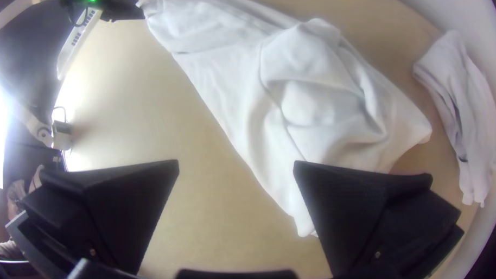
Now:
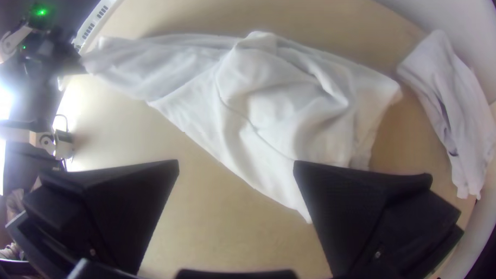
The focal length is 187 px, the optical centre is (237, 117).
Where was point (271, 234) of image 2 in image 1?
[278, 237]
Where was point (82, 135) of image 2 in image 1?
[81, 126]
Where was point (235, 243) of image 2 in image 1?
[239, 245]
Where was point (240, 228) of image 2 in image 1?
[245, 229]
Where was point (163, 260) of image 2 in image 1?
[164, 257]
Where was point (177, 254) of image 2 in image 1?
[178, 253]
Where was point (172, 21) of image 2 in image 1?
hidden
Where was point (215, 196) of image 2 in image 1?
[220, 195]
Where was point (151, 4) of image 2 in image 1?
out of view
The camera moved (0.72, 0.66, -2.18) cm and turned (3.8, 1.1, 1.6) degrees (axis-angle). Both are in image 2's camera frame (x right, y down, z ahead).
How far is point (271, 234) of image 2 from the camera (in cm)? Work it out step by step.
Match in image 1: (278, 237)
Lens distortion: too large to triangulate
Depth: about 20.6 cm
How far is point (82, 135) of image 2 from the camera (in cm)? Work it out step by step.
Match in image 1: (81, 126)
Lens distortion: too large to triangulate
Depth: about 37.4 cm
